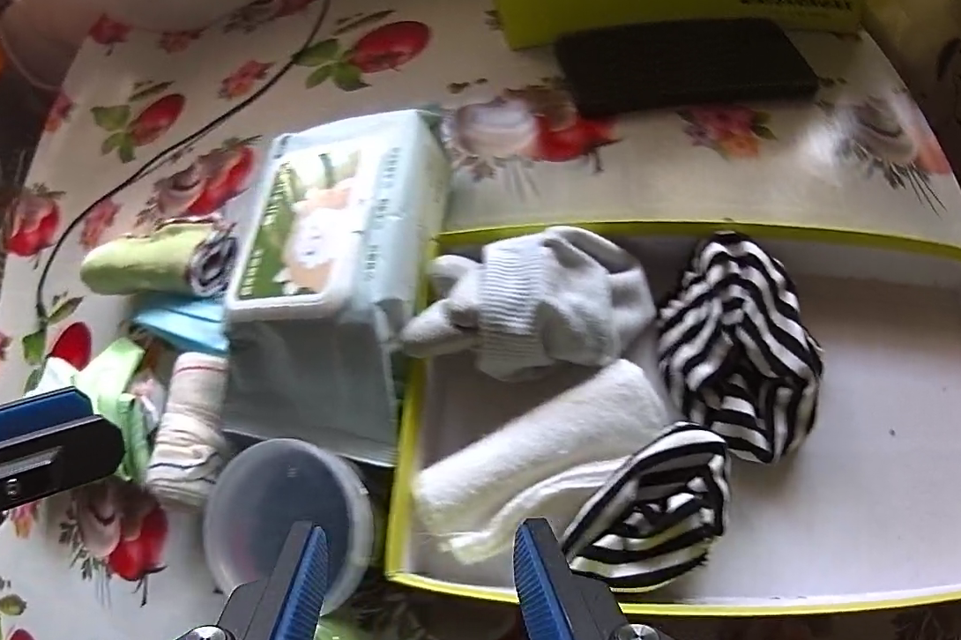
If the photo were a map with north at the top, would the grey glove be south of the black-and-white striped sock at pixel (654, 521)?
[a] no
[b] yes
a
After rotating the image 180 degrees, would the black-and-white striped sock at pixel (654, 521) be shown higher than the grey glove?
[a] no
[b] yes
b
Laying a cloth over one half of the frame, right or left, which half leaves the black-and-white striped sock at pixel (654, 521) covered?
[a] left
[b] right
b
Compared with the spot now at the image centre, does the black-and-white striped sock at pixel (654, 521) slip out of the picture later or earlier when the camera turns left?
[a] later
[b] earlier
b
